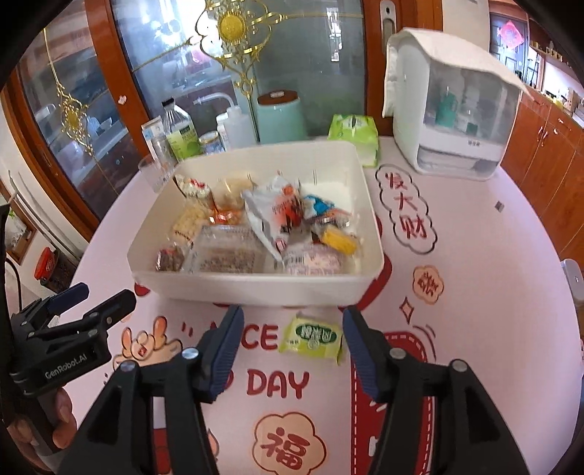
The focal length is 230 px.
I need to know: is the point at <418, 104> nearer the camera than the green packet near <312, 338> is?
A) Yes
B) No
B) No
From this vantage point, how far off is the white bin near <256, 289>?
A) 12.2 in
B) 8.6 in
B) 8.6 in
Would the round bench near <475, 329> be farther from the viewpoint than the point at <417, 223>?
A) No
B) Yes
A) No
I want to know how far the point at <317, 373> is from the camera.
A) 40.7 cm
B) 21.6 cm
B) 21.6 cm
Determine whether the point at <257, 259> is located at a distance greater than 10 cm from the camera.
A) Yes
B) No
A) Yes
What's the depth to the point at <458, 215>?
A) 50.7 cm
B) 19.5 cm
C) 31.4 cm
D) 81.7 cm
C) 31.4 cm
